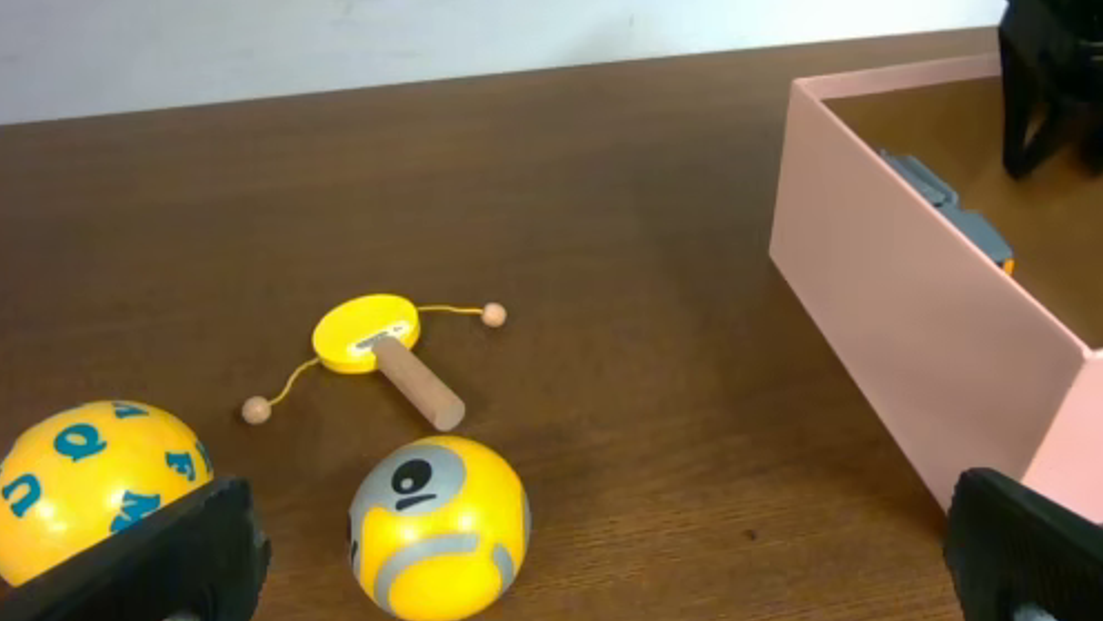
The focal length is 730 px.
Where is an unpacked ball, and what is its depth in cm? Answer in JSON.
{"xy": [439, 519], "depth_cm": 21.1}
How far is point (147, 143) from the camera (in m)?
0.52
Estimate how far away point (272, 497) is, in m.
0.28
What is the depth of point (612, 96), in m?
0.56
